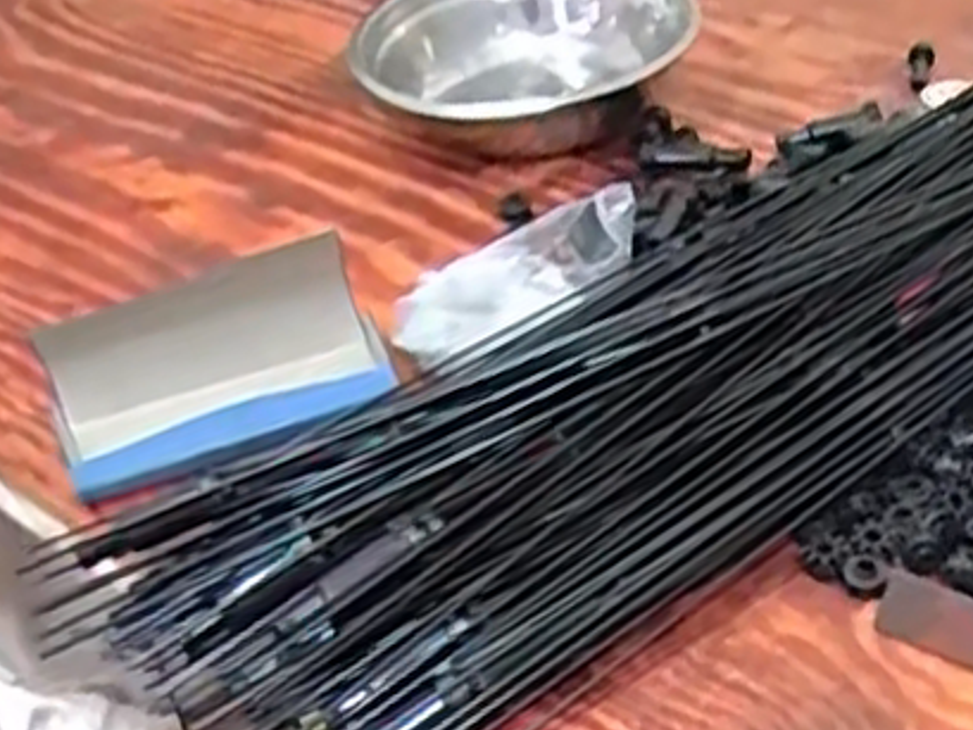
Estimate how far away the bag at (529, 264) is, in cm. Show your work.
Edges: (392, 340), (636, 214)
Actual size ≈ 13.6 cm
Size in the image = √((636 - 392)² + (340 - 214)²) = 275 px
Focal length ≈ 1360 px
Distance = focal length · actual size / size in the image = 1360 · 13.6 / 275 = 67.3 cm
